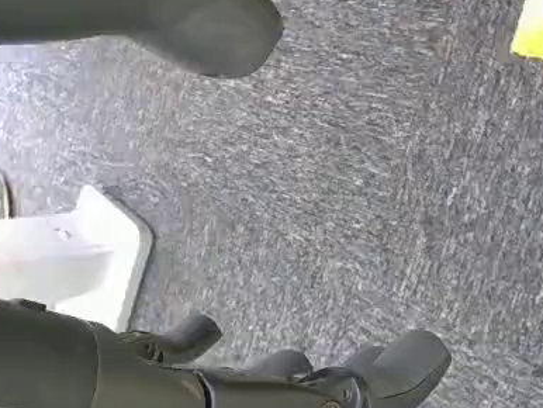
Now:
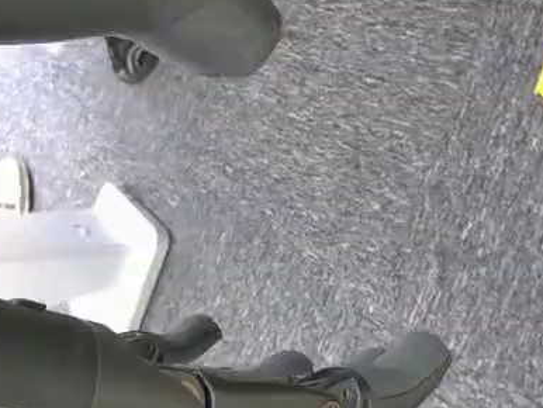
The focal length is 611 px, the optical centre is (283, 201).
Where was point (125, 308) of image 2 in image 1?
[112, 308]
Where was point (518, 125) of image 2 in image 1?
[496, 86]
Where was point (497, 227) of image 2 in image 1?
[482, 190]
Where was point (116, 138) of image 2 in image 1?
[93, 140]
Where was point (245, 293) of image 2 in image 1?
[232, 283]
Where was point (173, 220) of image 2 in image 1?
[155, 216]
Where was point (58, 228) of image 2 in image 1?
[39, 232]
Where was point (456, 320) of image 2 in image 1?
[447, 288]
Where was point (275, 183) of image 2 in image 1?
[255, 169]
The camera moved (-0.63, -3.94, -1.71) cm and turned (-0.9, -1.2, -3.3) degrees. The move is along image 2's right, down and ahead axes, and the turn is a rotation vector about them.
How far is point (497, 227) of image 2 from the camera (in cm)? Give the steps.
In image 1: (482, 190)
Lens distortion: small
Without the rotation = (482, 190) rotated by (0.9, 1.2, 3.3) degrees = (497, 192)
Parallax in y = 192 − 227 = -35 px
Pixels from centre = 192 − 201 = -9 px
Depth = (focal length × move down − pixels from centre × move ahead) / parallax = (611 × (-3.94) − (-9) × (-1.71)) / (-35) = (-2407.34 − 15.39) / (-35) = -2422.73 / (-35) = 69.2 cm
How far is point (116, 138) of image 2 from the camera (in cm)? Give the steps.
In image 1: (93, 140)
Lens distortion: small
Without the rotation = (93, 140) rotated by (0.9, 1.2, 3.3) degrees = (111, 120)
Parallax in y = 120 − 138 = -18 px
Pixels from centre = 120 − 201 = -81 px
Depth = (focal length × move down − pixels from centre × move ahead) / parallax = (611 × (-3.94) − (-81) × (-1.71)) / (-18) = (-2407.34 − 138.51) / (-18) = -2545.85 / (-18) = 141.4 cm
